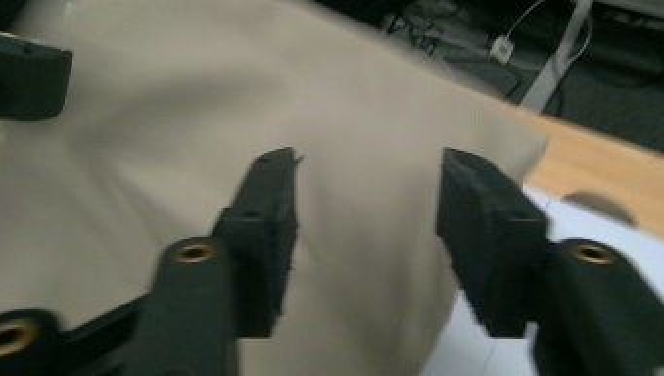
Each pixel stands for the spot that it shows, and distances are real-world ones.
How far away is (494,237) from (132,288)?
0.671 ft

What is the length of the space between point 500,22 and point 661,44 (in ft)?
1.925

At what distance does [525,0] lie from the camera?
1.512 metres

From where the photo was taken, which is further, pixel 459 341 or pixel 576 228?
pixel 576 228

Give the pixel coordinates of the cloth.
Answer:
(214,85)

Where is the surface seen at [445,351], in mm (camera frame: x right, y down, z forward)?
(56, 81, 212)

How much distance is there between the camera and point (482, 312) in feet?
0.260

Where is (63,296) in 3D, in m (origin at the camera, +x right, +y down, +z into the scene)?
(-0.143, 0.058, 0.228)

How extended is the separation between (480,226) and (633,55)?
1.806 meters

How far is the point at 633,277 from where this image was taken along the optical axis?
6.4cm

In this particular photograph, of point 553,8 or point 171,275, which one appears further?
point 553,8

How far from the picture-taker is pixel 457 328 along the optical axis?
219 millimetres

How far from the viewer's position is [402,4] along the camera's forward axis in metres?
1.686

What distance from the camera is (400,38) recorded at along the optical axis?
1.577 m

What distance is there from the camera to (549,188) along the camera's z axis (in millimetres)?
294

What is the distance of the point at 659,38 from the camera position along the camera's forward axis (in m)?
1.542

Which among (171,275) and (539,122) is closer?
(171,275)
